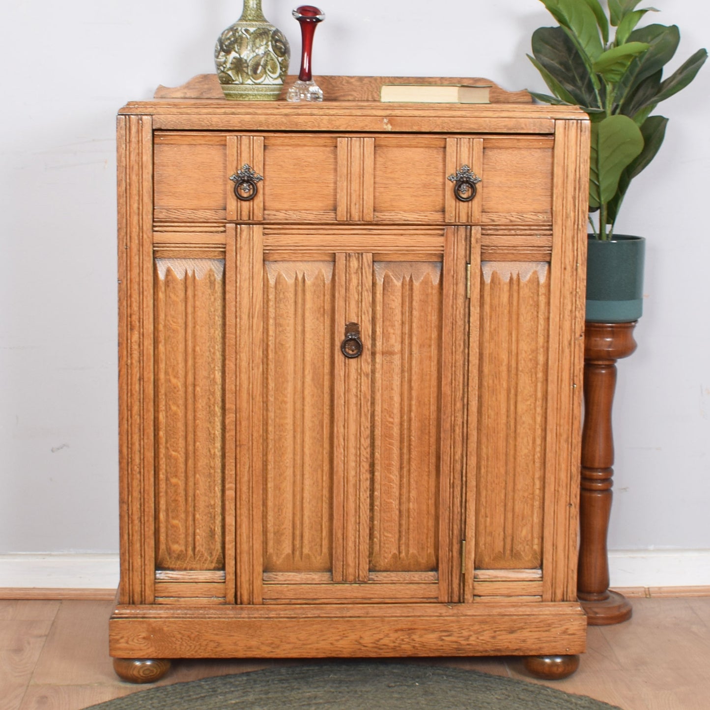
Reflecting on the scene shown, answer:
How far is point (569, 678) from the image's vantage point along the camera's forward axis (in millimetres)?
2133

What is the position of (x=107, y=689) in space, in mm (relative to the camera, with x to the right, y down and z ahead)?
(-515, 696, 2066)

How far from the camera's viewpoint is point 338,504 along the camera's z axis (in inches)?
79.3

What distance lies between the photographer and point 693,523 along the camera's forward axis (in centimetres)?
262

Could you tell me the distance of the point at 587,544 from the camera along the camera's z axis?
2.40 meters

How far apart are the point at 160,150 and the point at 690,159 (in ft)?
4.41

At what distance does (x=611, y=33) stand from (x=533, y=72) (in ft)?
0.71

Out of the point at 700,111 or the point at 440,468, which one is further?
the point at 700,111

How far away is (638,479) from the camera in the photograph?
8.54ft

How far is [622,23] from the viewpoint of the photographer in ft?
7.14

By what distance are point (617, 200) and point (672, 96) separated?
1.28 ft

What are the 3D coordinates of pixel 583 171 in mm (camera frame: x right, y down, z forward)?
(445, -357, 1933)

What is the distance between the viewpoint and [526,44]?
7.92ft

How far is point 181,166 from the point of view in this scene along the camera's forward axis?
1.91 meters

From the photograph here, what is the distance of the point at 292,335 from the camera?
6.48 ft

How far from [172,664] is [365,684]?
0.43m

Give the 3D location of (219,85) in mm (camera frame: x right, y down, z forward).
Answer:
(-317, -629, 2316)

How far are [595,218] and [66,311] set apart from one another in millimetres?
1348

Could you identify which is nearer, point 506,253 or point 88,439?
point 506,253

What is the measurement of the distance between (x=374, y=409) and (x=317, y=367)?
0.14m
